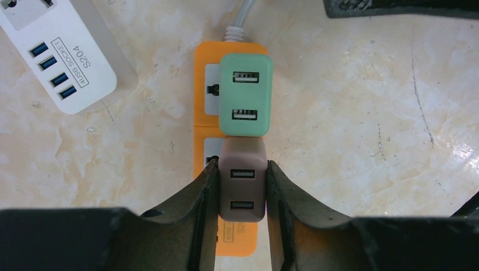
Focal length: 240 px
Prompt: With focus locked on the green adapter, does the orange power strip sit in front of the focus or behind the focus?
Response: Behind the focus.

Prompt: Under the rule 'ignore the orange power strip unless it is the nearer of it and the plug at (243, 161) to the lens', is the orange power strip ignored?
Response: Yes.

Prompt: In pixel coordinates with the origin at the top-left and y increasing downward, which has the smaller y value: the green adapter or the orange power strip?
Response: The green adapter.

